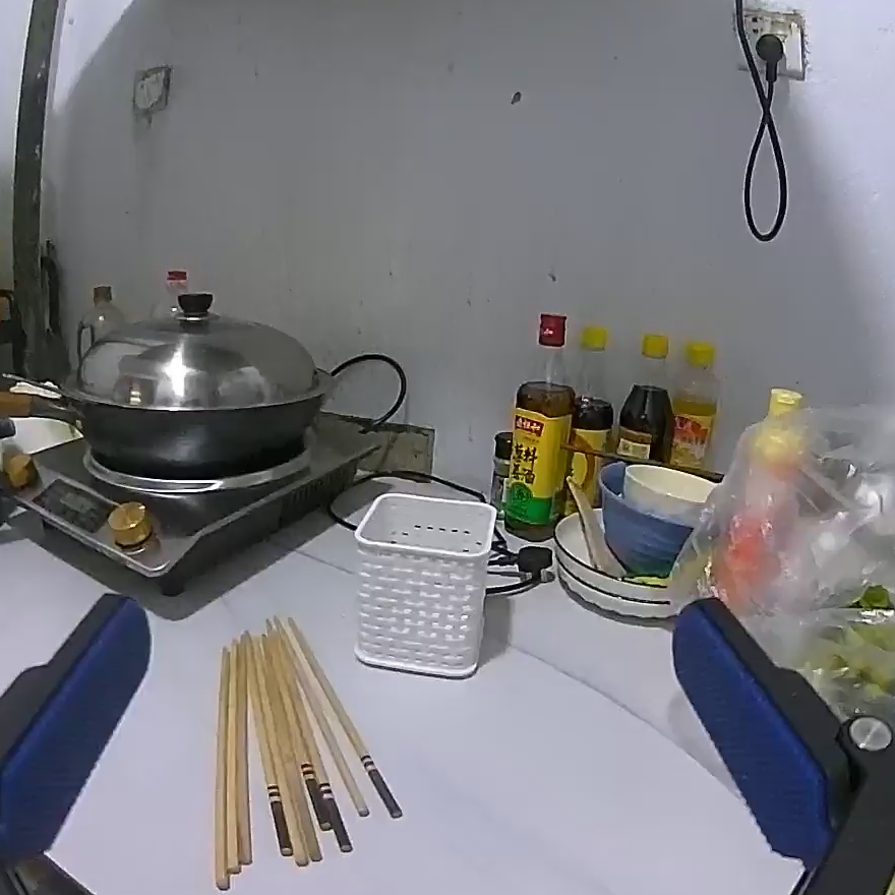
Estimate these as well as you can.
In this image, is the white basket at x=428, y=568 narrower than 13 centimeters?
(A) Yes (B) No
A
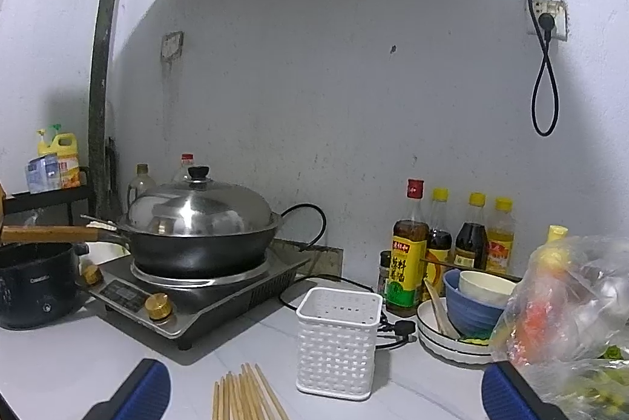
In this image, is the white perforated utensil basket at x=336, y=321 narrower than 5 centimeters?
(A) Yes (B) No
B
